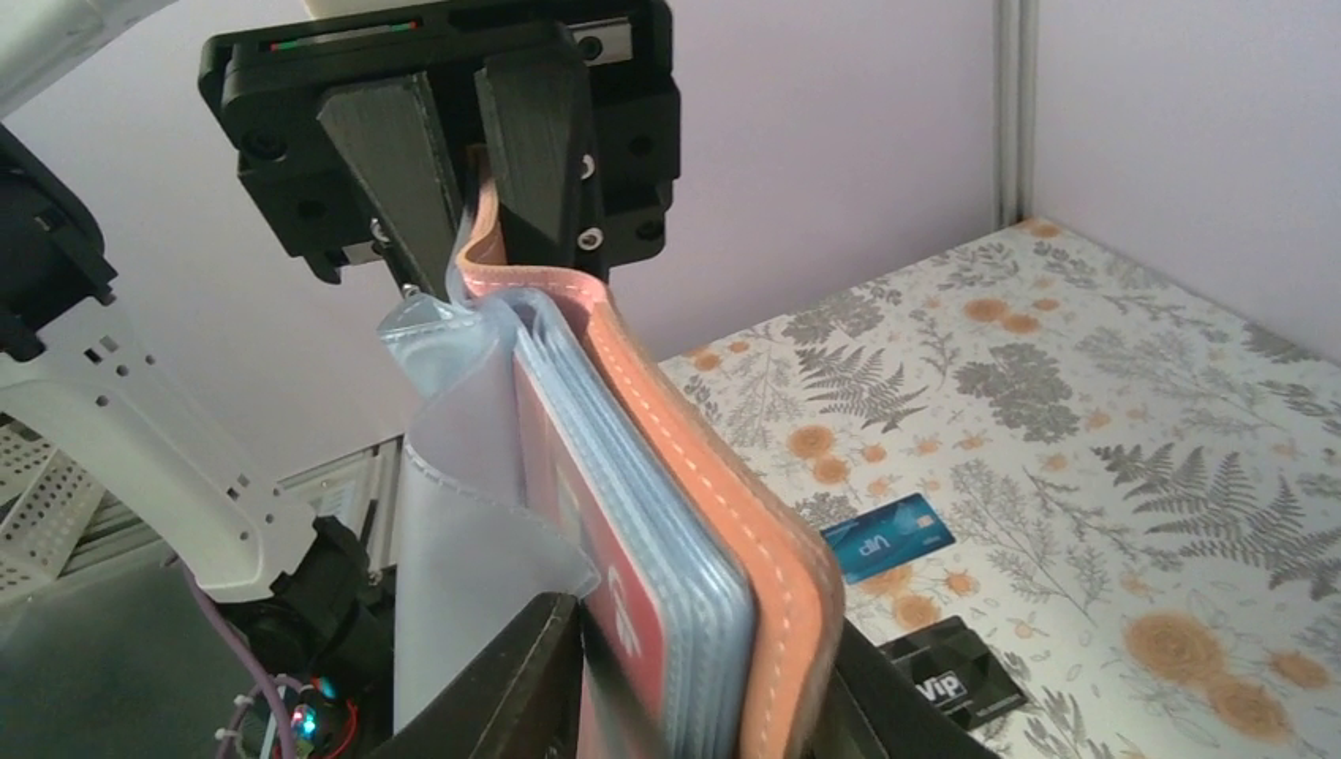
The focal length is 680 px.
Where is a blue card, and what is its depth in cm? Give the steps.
Position in the image: (895, 533)
Edge pixels: (876, 509), (899, 563)
Apparent size = √((899 - 876)² + (563 - 509)²) = 59 px
Physical size ≈ 4.6 cm
Depth = focal length · physical size / apparent size = 680 · 4.6 / 59 = 53.0 cm
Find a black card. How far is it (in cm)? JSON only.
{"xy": [943, 657], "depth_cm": 42.5}
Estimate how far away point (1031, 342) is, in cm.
62.2
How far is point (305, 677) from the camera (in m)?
0.48
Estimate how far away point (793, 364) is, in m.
0.69
